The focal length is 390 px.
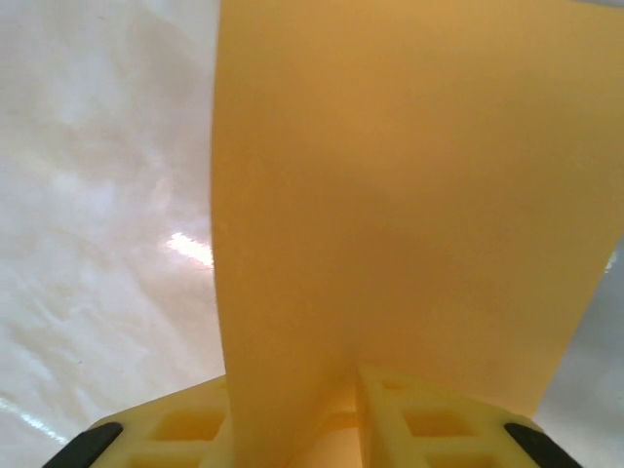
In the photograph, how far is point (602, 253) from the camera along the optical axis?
0.086 m

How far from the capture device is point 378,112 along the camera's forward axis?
0.090m

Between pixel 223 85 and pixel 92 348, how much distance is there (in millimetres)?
95

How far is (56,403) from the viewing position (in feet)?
0.448

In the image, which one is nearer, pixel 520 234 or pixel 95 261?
pixel 520 234

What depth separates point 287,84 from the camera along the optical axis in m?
0.092

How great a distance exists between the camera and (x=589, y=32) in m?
0.076

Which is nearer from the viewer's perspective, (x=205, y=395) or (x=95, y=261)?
(x=205, y=395)

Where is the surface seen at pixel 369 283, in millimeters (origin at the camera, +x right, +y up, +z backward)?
(15, -12, -102)

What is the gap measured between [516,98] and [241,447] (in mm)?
87

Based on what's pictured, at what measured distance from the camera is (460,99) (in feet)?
0.278

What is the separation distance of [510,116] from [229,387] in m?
0.083

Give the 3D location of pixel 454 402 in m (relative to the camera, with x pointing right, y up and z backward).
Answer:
(0.026, -0.030, -0.070)

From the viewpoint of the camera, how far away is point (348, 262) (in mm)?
102

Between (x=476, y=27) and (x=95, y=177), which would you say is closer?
(x=476, y=27)

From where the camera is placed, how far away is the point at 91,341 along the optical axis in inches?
4.92

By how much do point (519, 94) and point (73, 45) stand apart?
0.109 meters

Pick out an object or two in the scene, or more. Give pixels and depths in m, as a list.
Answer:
- paper (409, 195): 0.093 m
